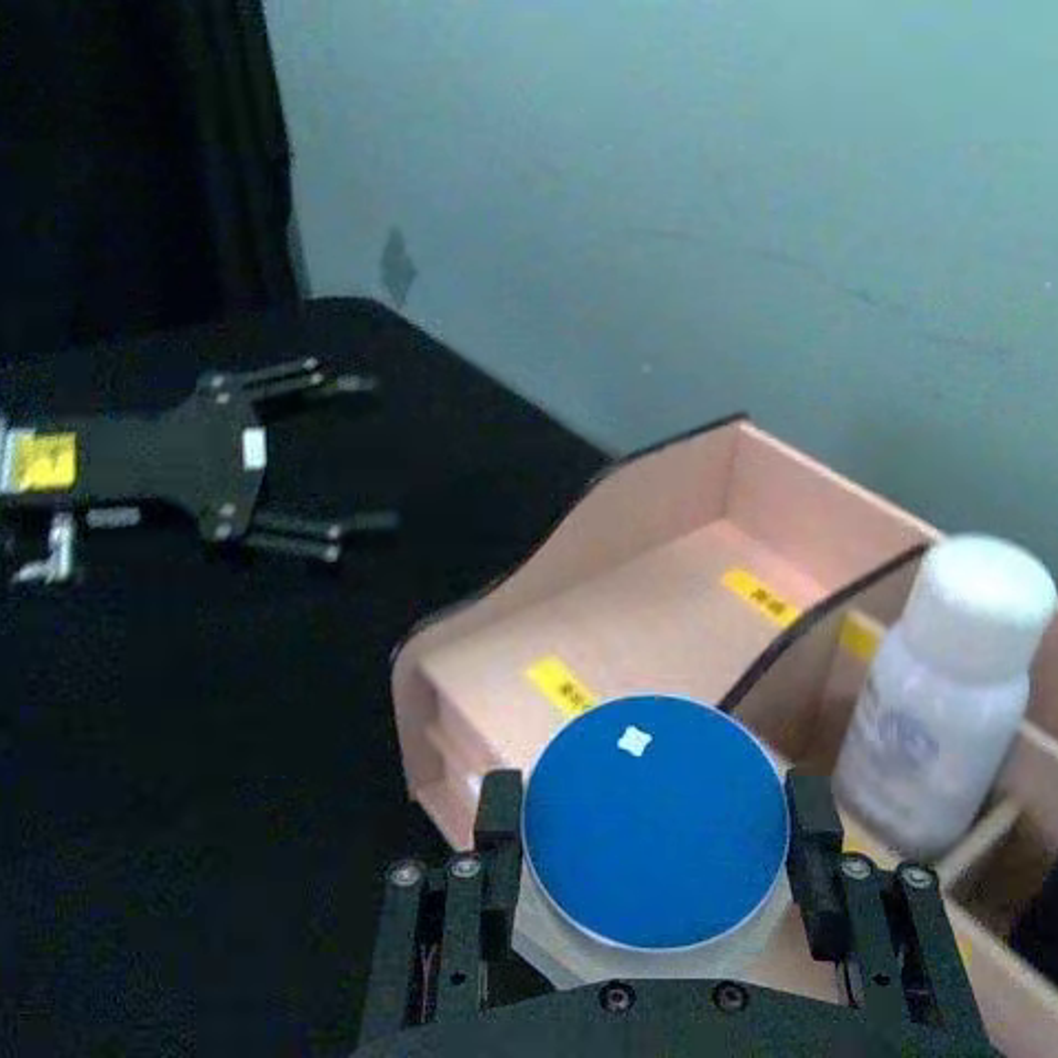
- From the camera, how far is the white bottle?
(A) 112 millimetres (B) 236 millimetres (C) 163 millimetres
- B
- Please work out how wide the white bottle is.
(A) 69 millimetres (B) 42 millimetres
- B
